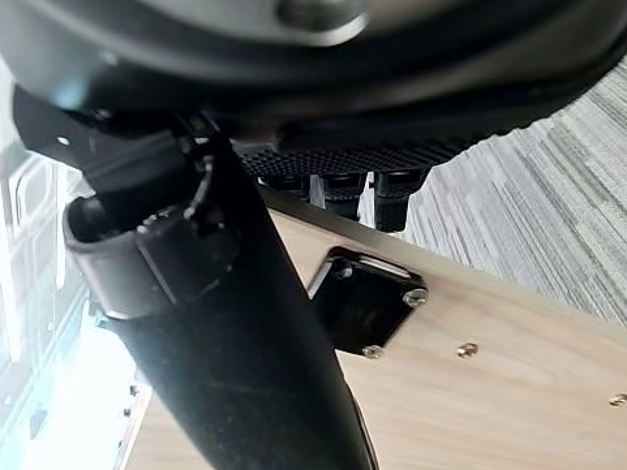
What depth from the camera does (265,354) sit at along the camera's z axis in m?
0.064

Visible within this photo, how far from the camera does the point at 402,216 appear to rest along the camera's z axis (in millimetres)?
156

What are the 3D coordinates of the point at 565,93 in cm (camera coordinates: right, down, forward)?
(3.7, -2.0, 6.2)

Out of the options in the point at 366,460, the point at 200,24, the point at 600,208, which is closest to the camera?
the point at 200,24

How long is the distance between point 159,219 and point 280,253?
0.84 inches

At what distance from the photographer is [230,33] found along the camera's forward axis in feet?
0.168

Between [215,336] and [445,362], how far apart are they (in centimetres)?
9.5

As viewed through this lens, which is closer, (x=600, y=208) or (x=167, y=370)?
(x=167, y=370)

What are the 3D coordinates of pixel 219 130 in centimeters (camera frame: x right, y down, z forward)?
(-1.5, -1.6, 6.2)

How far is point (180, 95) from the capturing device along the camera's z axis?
56 millimetres

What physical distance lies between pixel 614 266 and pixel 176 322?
3.330ft

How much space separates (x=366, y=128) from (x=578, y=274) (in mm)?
1026

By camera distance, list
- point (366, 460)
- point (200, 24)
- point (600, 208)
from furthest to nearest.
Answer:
1. point (600, 208)
2. point (366, 460)
3. point (200, 24)

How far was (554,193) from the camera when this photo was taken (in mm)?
1051

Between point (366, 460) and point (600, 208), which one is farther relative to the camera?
point (600, 208)

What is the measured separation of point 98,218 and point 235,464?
0.049m

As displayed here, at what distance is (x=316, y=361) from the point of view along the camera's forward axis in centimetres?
6.9

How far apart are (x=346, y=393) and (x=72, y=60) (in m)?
0.070

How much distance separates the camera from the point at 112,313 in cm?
5.9

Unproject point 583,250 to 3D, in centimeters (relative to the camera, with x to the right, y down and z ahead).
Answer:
(60.4, 3.8, 91.6)

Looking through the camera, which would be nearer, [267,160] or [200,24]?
[200,24]

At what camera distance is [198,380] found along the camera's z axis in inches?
2.44

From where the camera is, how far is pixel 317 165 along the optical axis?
0.271 feet
